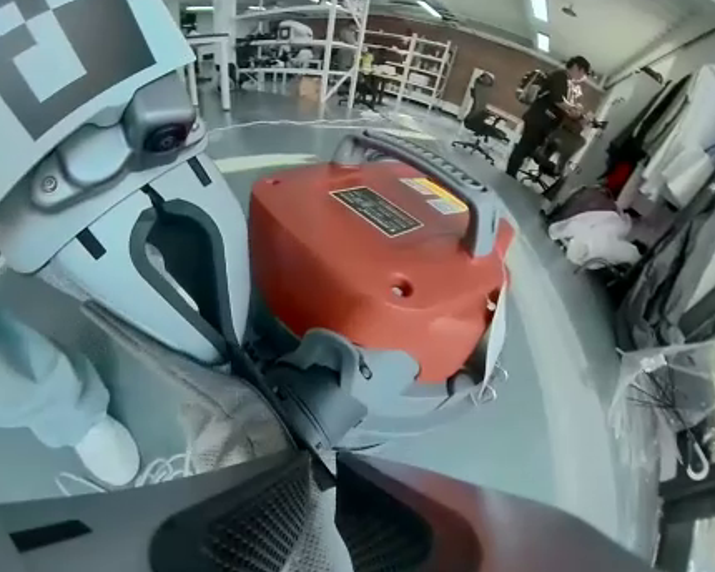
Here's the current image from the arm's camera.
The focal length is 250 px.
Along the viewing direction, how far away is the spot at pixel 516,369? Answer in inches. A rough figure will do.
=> 24 inches
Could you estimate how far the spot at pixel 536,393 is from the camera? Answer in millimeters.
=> 569 millimeters
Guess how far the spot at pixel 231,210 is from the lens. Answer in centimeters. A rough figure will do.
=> 13 centimeters
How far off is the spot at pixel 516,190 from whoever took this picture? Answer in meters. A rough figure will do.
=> 1.84 meters
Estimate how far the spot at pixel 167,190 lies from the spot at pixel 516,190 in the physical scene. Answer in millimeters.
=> 2317 millimeters
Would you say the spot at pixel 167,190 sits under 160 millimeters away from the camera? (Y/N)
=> Y
